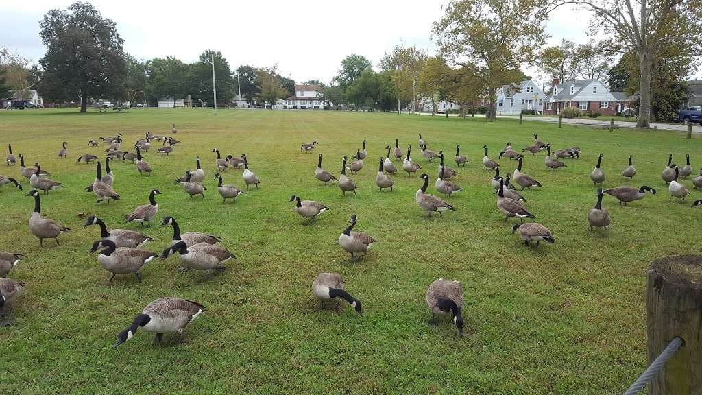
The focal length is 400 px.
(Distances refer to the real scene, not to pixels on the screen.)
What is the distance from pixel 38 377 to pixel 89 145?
91.3 ft

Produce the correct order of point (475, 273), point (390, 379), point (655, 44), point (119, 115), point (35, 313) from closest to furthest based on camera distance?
point (390, 379) → point (35, 313) → point (475, 273) → point (655, 44) → point (119, 115)

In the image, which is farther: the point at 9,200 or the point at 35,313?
the point at 9,200

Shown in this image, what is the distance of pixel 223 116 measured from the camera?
72.5 metres

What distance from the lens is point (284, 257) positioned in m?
8.65

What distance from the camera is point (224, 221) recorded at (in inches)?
436

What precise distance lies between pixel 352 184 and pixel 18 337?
9.61 m

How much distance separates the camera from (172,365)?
205 inches

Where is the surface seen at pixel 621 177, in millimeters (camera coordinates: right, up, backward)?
(11447, 856, -17094)

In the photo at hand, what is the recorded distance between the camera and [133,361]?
17.2 ft

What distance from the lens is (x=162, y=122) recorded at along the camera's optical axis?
54094 millimetres

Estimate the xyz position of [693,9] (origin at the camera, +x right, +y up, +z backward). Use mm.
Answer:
(29703, 16323, -35031)

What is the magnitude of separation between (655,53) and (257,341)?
49.3 m

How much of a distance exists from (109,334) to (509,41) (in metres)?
60.8

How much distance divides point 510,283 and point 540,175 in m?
12.1

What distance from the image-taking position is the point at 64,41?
72.5m

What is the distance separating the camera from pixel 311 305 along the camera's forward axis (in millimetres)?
6758

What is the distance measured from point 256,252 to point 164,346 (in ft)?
11.4

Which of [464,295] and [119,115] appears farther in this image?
[119,115]

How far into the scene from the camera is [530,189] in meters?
15.1

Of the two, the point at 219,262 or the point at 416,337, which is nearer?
the point at 416,337

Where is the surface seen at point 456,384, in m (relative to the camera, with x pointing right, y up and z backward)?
(1.26, -2.24, -4.84)

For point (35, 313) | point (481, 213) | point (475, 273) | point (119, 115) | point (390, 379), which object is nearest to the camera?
point (390, 379)
